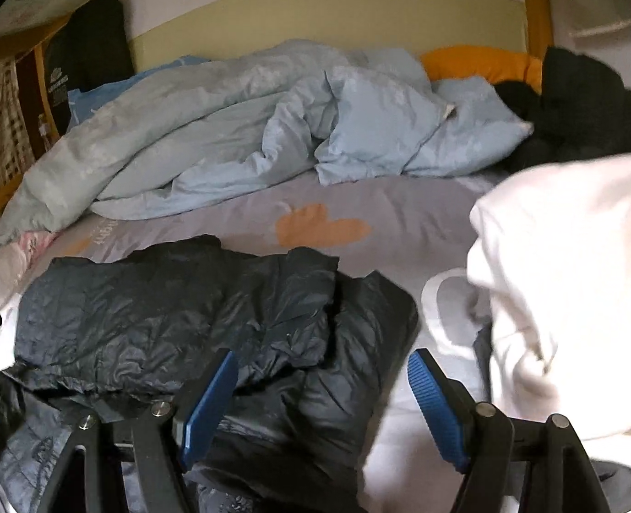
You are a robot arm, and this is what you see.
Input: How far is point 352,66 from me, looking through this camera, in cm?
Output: Estimated at 48.5cm.
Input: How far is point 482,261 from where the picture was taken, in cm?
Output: Depth: 16.1cm.
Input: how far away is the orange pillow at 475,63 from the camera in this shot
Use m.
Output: Depth: 0.555m.
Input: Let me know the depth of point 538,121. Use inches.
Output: The depth is 13.9in.
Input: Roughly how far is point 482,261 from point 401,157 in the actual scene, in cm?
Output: My estimate is 36.1cm.
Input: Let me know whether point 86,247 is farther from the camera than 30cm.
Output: yes
